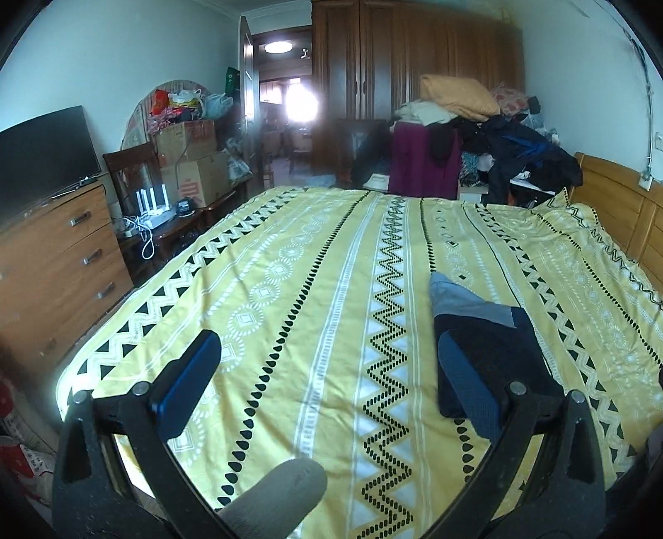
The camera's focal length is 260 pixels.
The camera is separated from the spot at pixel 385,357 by 43.1 cm.
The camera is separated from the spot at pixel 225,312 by 51.1 cm.
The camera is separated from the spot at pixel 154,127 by 126.0 cm.
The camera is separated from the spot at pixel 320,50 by 158.0 cm.
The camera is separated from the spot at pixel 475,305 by 50.6 cm.
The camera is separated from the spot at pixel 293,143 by 279.1 cm.
